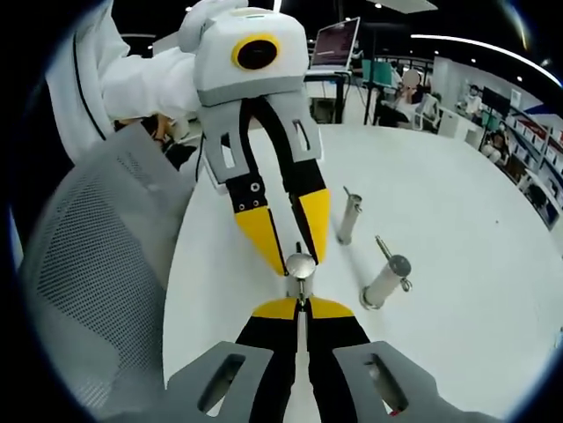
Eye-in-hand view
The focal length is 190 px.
Looking through the camera, the point at x=141, y=248 is about 17.4 centimeters away.
The point at x=425, y=219 lies at roughly 22.9 centimeters from the camera.
Judging by eye, the point at x=442, y=150 is 45.6 centimeters from the camera.
The depth of the point at x=390, y=212 is 24.2 centimeters.
